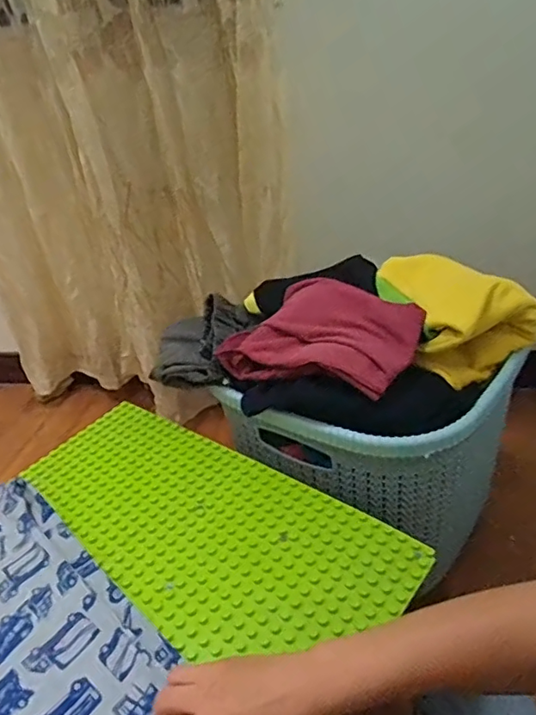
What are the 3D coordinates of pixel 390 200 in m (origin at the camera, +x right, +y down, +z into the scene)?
(0.158, -0.202, 0.734)

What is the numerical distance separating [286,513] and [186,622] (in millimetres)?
162

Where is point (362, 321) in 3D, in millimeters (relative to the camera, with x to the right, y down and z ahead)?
(124, -47, 739)

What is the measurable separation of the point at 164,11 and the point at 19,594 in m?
0.859

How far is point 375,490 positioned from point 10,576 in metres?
0.426

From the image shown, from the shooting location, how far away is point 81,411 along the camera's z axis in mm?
1348

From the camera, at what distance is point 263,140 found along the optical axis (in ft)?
3.091

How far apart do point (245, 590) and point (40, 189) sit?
3.132ft

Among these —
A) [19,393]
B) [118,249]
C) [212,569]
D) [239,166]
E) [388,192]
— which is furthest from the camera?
[19,393]

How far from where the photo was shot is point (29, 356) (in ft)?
4.451

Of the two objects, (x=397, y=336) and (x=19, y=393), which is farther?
(x=19, y=393)

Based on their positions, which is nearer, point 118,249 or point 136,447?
point 136,447

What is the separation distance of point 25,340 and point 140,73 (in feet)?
2.198

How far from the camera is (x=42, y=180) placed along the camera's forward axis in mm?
1169

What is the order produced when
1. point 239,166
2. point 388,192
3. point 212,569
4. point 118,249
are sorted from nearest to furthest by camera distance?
point 212,569, point 388,192, point 239,166, point 118,249

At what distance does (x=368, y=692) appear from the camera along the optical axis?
41.0 centimetres

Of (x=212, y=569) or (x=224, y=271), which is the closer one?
(x=212, y=569)

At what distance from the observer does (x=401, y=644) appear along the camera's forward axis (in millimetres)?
415

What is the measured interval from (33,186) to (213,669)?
104.0cm

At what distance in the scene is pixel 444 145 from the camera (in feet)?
1.791

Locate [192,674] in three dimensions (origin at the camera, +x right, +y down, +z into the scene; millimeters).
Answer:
(-59, 249, 438)

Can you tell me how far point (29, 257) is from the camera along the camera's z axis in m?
1.246

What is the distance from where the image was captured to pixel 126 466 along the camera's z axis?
0.739 meters
